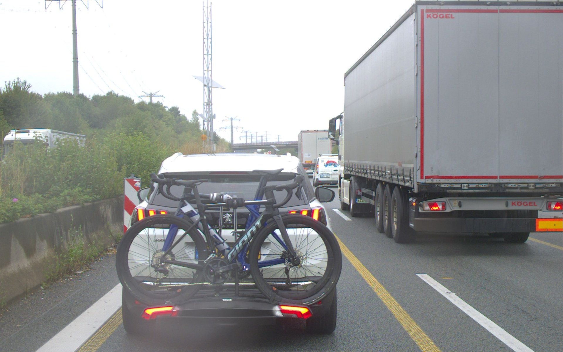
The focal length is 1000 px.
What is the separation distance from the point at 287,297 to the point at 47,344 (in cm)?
234

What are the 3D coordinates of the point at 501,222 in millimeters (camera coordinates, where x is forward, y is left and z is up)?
(18110, -3997, -888)

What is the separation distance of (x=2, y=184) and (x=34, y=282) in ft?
7.89

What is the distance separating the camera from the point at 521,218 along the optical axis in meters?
17.9

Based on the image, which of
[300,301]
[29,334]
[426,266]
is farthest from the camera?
[426,266]

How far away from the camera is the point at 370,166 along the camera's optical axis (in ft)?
78.8

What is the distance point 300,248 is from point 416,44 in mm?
9229

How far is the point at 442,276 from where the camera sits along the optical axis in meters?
13.3

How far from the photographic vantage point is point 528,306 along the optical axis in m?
10.5

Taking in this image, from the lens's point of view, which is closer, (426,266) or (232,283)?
(232,283)

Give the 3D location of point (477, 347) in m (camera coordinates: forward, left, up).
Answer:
(8.22, -1.62, -1.42)

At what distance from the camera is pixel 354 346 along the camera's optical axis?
8279 mm

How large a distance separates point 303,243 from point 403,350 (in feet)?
4.02

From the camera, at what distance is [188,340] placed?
281 inches

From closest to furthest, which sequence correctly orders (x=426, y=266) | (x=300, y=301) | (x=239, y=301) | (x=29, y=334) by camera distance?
(x=239, y=301) → (x=300, y=301) → (x=29, y=334) → (x=426, y=266)

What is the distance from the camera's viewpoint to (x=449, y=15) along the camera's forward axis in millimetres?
17145

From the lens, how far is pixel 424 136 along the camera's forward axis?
15.3 metres

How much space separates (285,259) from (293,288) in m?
0.40

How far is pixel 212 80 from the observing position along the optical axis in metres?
63.8

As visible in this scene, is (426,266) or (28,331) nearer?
(28,331)

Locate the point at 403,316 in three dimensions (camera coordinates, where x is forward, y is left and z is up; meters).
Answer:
(9.89, -1.22, -1.40)

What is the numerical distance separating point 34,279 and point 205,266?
407cm

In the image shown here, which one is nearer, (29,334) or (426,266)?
(29,334)
